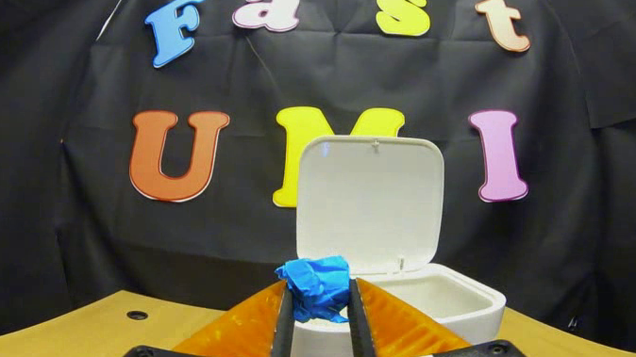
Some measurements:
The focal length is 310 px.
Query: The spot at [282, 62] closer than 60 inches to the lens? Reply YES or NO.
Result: YES
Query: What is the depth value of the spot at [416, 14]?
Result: I'd say 810 millimetres.
